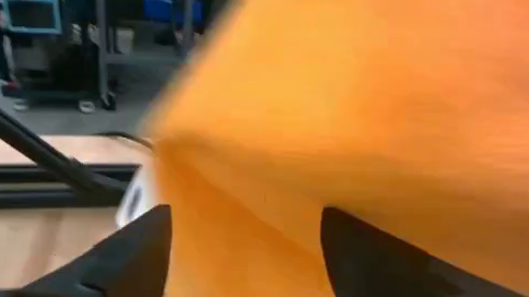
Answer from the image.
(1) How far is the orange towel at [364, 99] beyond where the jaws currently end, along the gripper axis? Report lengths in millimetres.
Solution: 8 millimetres
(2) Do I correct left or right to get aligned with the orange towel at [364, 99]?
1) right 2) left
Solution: 1
